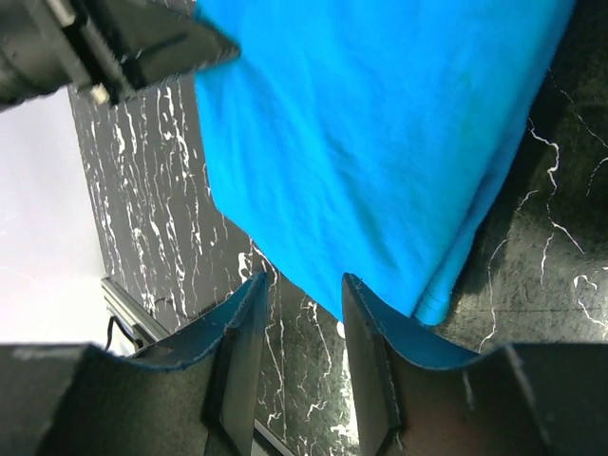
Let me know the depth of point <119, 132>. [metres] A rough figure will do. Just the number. 0.53
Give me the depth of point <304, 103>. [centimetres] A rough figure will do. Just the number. 22
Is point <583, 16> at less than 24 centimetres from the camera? yes
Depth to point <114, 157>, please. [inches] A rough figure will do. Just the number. 22
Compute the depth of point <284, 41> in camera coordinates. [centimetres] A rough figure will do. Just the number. 22
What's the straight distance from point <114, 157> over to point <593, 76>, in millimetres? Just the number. 593
